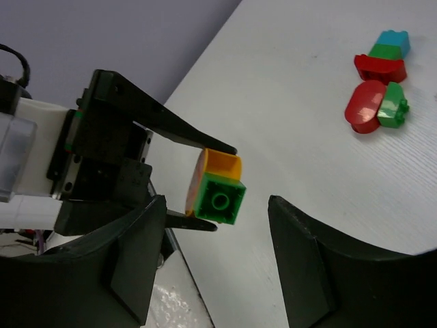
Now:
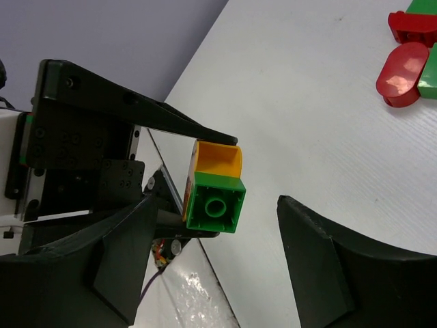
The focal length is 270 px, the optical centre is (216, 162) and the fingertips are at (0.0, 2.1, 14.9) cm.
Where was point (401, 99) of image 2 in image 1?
[365, 126]
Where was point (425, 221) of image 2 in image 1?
[384, 231]
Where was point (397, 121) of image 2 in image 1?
[361, 145]
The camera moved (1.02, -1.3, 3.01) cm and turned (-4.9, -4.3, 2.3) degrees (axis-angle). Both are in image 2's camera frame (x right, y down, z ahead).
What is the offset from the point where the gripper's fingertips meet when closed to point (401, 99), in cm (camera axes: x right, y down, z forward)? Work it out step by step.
In image 1: (365, 126)
Lens distortion: small
Corrected for the turn = (365, 126) rotated by (4.9, 4.3, -2.3) degrees = (393, 93)
Disparity in x = 393 - 401 = -8 px, too small to triangulate
Depth ≈ 28.8 cm
Right of the camera ≈ 20.1 cm
Down from the camera ≈ -6.9 cm
From the fingertips = (right, down, depth) - fingertips = (20.1, -6.9, 28.8) - (0.0, 2.1, 14.9) = (20.1, -9.0, 13.9) cm
Between the fingers? no
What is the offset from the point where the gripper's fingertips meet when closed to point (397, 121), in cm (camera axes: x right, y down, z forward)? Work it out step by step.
In image 1: (361, 145)
Lens distortion: small
Corrected for the turn = (361, 145) rotated by (4.9, 4.3, -2.3) degrees = (389, 114)
Disparity in x = 389 - 397 = -8 px, too small to triangulate
Depth ≈ 30.5 cm
Right of the camera ≈ 20.7 cm
Down from the camera ≈ -4.7 cm
From the fingertips = (right, down, depth) - fingertips = (20.7, -4.7, 30.5) - (0.0, 2.1, 14.9) = (20.7, -6.8, 15.6) cm
Between the fingers? no
